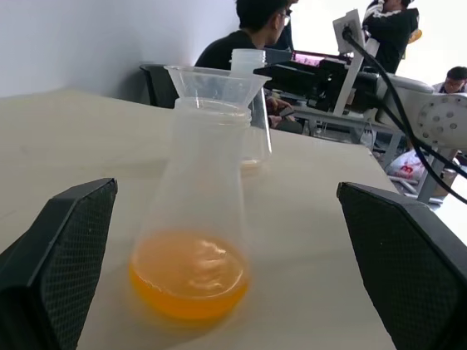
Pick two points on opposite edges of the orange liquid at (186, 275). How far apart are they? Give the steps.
Real span: about 8.5 cm
Opposite edges: (130, 275), (248, 275)
Span in pixels = 248 - 130 = 118 px
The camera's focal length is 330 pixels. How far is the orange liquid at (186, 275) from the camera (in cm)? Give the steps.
Distance = focal length * real span / span in pixels = 330 * 8.5 / 118 = 23.8 cm
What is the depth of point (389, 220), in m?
0.074
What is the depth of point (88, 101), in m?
0.779
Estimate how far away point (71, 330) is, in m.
0.067
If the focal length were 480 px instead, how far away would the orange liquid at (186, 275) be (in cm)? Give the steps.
Distance = focal length * real span / span in pixels = 480 * 8.5 / 118 = 34.6 cm
